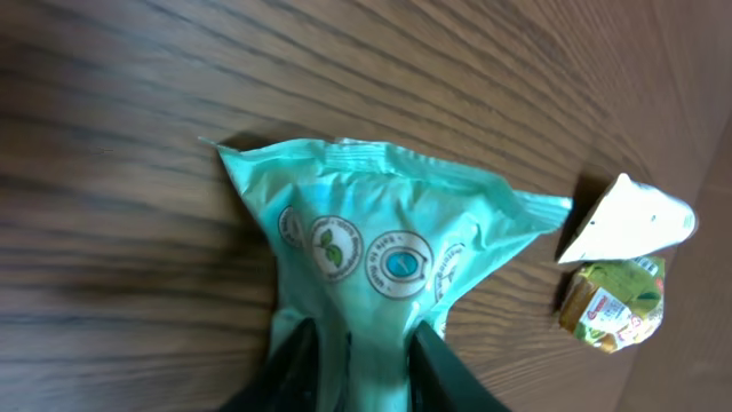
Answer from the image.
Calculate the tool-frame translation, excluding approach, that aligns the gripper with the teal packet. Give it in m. 0.009 to the right and 0.026 up
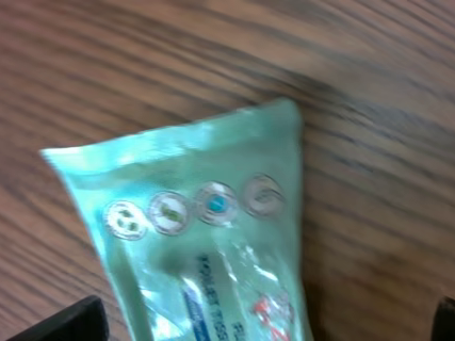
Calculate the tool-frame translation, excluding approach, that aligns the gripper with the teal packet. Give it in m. 0.028 to the left and 0.023 up
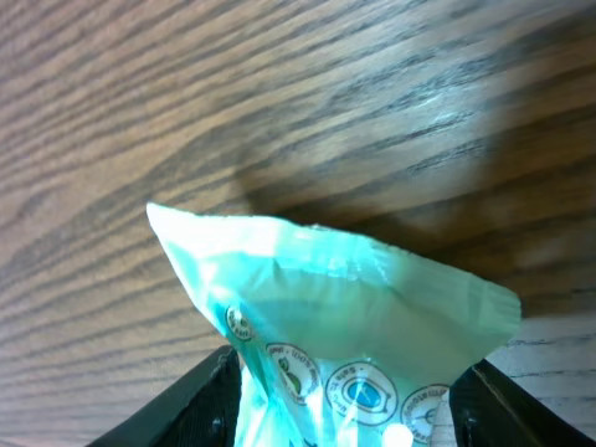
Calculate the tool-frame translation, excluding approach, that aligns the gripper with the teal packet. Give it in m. 0.003 to the right and 0.015 up
